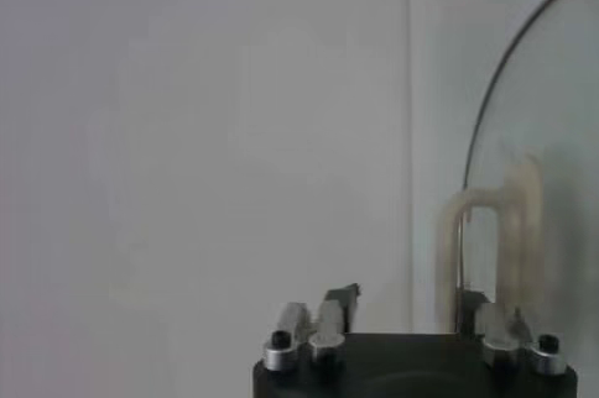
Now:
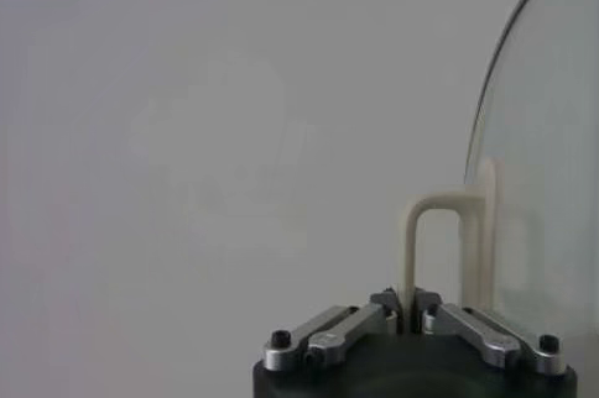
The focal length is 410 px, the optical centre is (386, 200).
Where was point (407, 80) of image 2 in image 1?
[197, 94]
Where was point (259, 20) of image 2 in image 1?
[23, 15]
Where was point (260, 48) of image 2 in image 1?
[22, 47]
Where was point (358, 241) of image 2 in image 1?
[131, 274]
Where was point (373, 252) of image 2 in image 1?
[149, 287]
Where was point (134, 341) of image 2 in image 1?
out of view
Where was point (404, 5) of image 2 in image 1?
[196, 18]
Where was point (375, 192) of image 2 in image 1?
[155, 215]
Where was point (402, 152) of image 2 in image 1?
[189, 171]
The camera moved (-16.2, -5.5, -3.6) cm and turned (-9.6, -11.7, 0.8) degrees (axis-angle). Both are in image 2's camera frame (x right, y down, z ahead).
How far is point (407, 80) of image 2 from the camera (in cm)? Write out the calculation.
In image 1: (197, 94)
Lens distortion: small
Corrected for the turn = (197, 94) rotated by (9.6, 11.7, -0.8) degrees = (282, 29)
Disparity in x = 282 - 407 = -125 px
Pixels from centre = 282 - 386 = -104 px
Depth = (focal length × move right - pixels from centre × move ahead) / disparity = (410 × (-16.2) - (-104) × (-3.6)) / (-125) = (-6642 - 374.4) / (-125) = -7016.4 / (-125) = 56.1 cm
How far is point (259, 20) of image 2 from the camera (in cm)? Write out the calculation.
In image 1: (23, 15)
Lens distortion: small
Corrected for the turn = (23, 15) rotated by (9.6, 11.7, -0.8) degrees = (126, -35)
Disparity in x = 126 - 259 = -133 px
Pixels from centre = 126 - 386 = -260 px
Depth = (focal length × move right - pixels from centre × move ahead) / disparity = (410 × (-16.2) - (-260) × (-3.6)) / (-133) = (-6642 - 936) / (-133) = -7578 / (-133) = 57.0 cm
